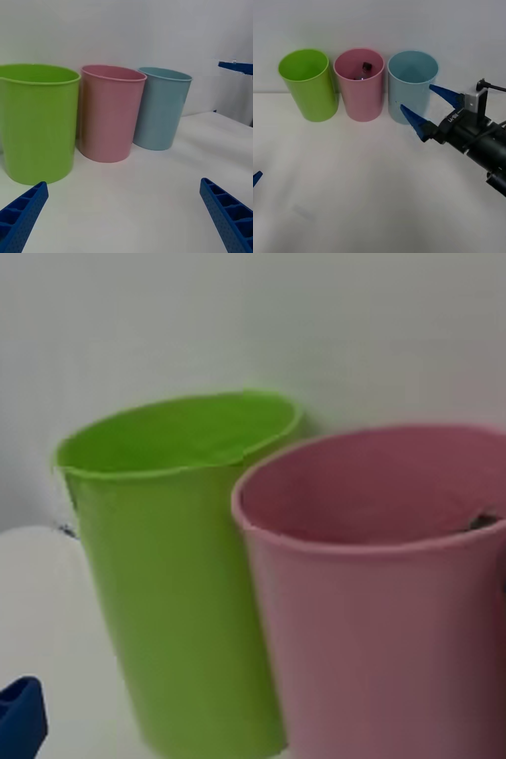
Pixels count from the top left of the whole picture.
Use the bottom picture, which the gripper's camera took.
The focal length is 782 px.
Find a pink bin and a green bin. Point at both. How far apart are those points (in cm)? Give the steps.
Pink bin: pixel (400, 665), depth ≈ 35.1 cm
Green bin: pixel (183, 575), depth ≈ 48.0 cm
Gap across the image ≈ 12.4 cm
Depth gap = 48.0 - 35.1 = 12.9 cm
Distance = √(gap across the image² + depth gap²) = √(12.4² + 12.9²) = 17.9 cm
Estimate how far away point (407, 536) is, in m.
0.480
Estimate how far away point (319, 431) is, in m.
0.557
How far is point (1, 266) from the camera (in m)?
0.818
